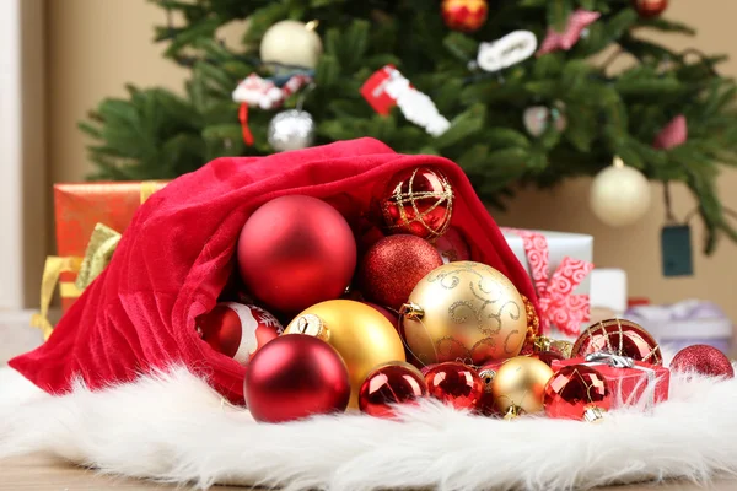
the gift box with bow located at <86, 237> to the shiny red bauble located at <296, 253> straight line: 0.451 m
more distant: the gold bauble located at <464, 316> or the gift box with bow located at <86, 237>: the gift box with bow
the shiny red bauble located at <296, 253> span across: 0.095 m
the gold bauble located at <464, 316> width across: 0.097 m
